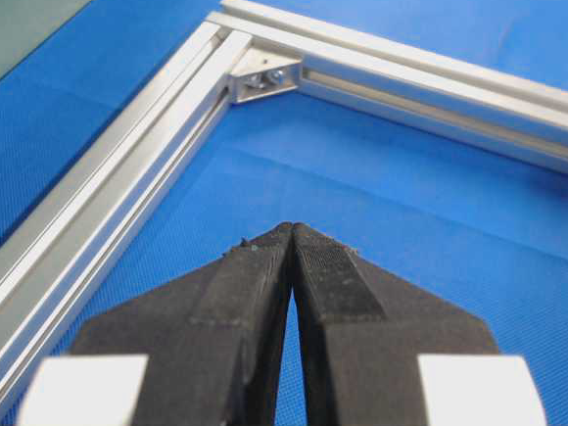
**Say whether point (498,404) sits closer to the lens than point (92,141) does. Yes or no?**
yes

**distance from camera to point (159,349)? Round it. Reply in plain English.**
The distance between the lens and point (159,349) is 7 cm.

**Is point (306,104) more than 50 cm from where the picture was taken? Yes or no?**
no

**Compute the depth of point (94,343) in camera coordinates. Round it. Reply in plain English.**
In camera coordinates, point (94,343) has a depth of 7 cm.

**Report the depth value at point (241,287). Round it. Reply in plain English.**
From the lens, point (241,287) is about 9 cm away.

